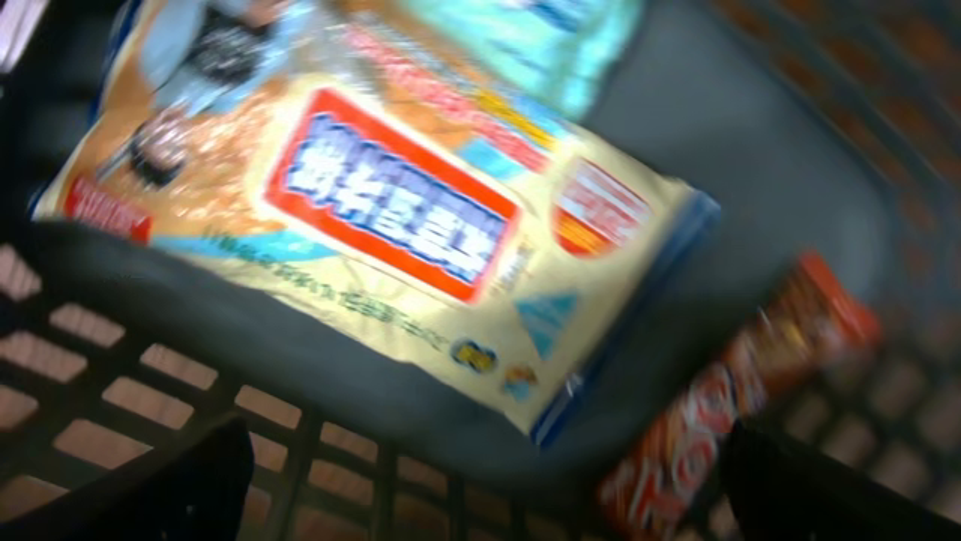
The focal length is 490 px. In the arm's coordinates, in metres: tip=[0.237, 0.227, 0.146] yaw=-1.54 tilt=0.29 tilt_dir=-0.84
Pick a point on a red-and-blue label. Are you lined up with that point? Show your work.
Red-and-blue label: at (389, 239)
Where the gripper would land: (427, 293)
Gap right in the picture ≈ -0.013 m
Gap up in the picture ≈ 0.021 m
Picture right, in the arm's axes = (cos(yaw), sin(yaw)) = (cos(-1.54), sin(-1.54)) = (0.031, -1.000)
Picture up, in the arm's axes = (-sin(yaw), cos(yaw)) = (1.000, 0.031)
Move = gap right × picture right + gap up × picture up = -0.013 × (0.031, -1.000) + 0.021 × (1.000, 0.031) = (0.021, 0.014) m
Goal = tip + move = (0.237, 0.227) + (0.021, 0.014) = (0.258, 0.241) m
Length of the move = √(0.021² + 0.014²) = 0.025 m
Lined up (within 0.02 m)? 0.025 ≥ 0.02, so no
